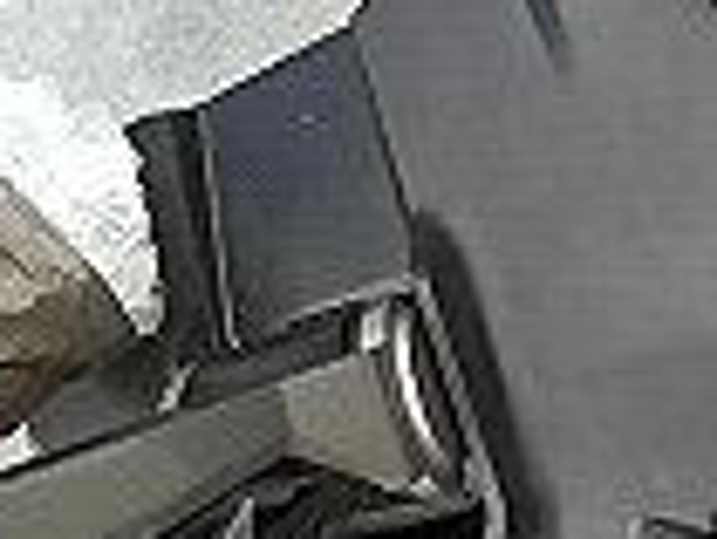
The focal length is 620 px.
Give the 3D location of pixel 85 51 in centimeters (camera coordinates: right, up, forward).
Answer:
(-41.1, 33.0, 92.1)

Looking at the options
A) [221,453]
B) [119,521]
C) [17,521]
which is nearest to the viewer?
[17,521]

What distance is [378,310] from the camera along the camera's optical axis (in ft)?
1.191

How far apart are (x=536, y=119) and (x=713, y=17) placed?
116 mm

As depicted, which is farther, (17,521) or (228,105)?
(228,105)

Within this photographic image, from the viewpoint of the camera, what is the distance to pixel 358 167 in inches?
19.16

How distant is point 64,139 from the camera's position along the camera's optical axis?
0.423 meters

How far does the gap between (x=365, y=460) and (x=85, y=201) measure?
0.260 metres

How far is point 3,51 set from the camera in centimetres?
93.0

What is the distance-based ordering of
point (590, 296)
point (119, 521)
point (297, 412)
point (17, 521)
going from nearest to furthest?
point (17, 521), point (119, 521), point (297, 412), point (590, 296)

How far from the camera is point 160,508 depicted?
0.200 meters

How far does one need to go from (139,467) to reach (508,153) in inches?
12.01

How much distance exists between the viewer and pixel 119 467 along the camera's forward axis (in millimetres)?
191

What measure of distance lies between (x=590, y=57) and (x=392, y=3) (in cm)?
15.3

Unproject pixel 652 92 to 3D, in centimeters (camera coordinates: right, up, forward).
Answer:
(18.1, 11.0, 37.7)

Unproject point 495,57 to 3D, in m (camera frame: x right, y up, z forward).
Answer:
(0.093, 0.145, 0.418)

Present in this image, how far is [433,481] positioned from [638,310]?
159 millimetres

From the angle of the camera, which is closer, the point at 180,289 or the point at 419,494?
the point at 419,494

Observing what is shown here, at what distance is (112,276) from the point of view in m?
0.422

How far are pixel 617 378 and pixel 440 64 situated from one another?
9.48 inches

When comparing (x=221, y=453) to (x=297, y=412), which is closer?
(x=221, y=453)

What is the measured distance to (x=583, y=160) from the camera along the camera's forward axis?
1.281 ft

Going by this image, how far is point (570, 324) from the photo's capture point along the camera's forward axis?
0.383 meters
